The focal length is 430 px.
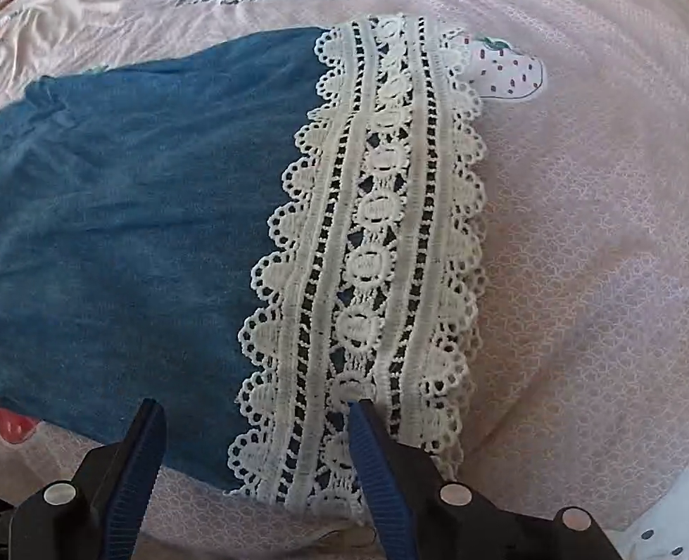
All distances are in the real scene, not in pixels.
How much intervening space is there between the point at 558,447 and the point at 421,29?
0.165 metres

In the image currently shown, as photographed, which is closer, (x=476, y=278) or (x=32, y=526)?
(x=32, y=526)

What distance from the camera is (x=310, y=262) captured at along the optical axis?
132 millimetres

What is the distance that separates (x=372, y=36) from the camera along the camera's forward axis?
0.565 feet

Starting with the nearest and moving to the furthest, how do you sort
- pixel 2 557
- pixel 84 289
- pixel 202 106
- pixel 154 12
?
pixel 2 557, pixel 84 289, pixel 202 106, pixel 154 12

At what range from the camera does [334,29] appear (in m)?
0.175

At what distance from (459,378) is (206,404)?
0.245 feet

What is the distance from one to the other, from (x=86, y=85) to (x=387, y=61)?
0.606 ft

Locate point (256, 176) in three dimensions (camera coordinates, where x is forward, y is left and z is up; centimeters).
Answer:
(15.5, 3.2, 3.9)

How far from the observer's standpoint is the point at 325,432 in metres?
0.116

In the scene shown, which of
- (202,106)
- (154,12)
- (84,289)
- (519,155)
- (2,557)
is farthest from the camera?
(154,12)

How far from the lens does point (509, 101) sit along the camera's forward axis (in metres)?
0.184

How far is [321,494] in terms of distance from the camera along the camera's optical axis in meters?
0.113

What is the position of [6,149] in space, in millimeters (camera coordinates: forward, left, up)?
(212, 218, 93)

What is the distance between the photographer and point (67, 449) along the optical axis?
139mm

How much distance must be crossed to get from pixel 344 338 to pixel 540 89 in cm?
17.0

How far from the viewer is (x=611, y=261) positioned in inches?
5.39

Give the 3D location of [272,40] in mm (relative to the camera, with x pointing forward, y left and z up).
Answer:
(193, 31, 122)

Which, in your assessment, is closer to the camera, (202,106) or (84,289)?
(84,289)

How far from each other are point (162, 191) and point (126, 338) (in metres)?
0.062

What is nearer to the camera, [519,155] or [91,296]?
[91,296]

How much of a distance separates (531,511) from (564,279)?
2.97 inches

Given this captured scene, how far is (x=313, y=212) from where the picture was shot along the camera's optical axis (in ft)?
0.461
